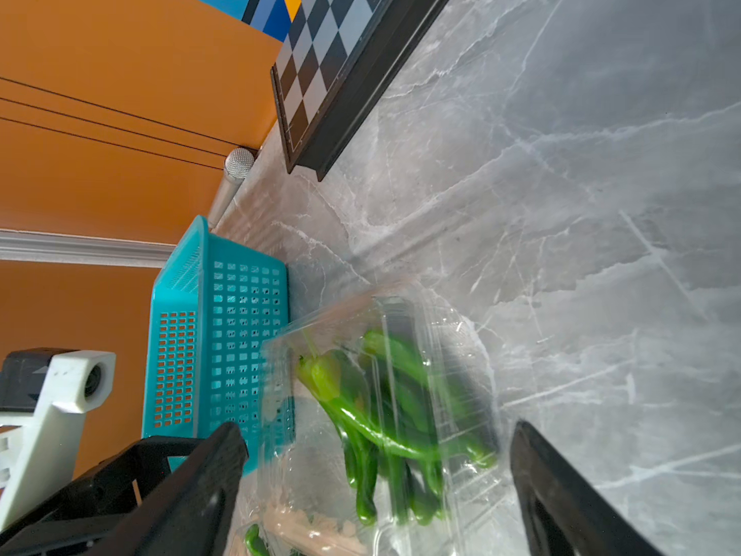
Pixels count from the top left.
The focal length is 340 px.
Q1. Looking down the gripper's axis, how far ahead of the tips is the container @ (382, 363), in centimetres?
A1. 11.3

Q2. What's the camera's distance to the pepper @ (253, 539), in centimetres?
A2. 27.6

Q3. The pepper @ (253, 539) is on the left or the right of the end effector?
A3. left

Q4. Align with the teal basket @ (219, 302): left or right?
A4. left

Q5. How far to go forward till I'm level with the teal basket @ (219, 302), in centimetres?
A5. 21.7

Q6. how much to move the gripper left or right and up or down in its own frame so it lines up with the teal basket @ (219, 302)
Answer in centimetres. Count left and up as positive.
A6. [15.5, -11.0]

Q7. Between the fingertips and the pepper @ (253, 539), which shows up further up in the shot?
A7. the fingertips

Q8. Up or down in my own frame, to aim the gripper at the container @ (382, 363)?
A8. down

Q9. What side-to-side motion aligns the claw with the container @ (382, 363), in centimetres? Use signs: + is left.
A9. -0.4

